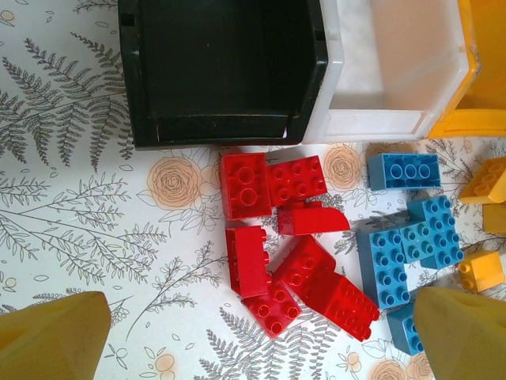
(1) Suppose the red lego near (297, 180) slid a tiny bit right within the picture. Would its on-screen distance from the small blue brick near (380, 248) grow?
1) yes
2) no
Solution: 2
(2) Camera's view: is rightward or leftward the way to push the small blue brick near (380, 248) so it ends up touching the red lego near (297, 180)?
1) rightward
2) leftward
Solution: 2
